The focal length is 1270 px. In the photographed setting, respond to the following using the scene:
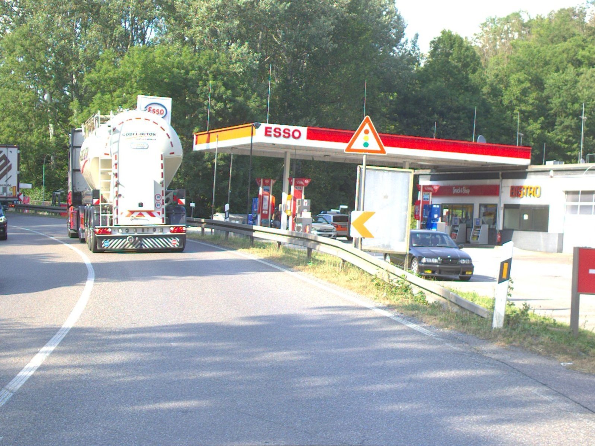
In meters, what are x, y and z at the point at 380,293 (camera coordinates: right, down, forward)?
(1.27, 1.06, 19.52)

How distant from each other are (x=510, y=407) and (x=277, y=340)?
455 cm

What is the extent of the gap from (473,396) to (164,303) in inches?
363

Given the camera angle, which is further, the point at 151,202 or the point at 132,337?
the point at 151,202

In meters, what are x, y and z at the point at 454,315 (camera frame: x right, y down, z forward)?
(1.97, 1.15, 15.95)

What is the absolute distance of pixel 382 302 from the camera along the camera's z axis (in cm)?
1848

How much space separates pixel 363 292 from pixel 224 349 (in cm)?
755

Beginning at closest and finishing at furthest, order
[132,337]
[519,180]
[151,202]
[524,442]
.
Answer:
[524,442], [132,337], [151,202], [519,180]

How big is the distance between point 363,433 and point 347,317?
7.95 m

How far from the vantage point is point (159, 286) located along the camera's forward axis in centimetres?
2185

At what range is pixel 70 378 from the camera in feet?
35.8

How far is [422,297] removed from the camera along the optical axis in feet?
61.1

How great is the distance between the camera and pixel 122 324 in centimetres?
1559

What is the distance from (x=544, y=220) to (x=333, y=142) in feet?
40.7

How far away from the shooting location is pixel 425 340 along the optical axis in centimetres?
1373

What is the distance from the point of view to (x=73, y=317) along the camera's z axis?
1645cm

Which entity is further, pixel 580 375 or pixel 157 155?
pixel 157 155

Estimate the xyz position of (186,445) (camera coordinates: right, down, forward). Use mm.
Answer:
(-697, 1380, 7971)

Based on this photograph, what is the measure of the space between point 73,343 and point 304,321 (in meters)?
3.42

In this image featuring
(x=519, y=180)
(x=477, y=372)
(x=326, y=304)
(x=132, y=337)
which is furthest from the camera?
(x=519, y=180)

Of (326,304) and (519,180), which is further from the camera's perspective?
(519,180)

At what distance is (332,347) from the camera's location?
13168 mm

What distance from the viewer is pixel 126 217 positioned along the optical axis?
108 feet
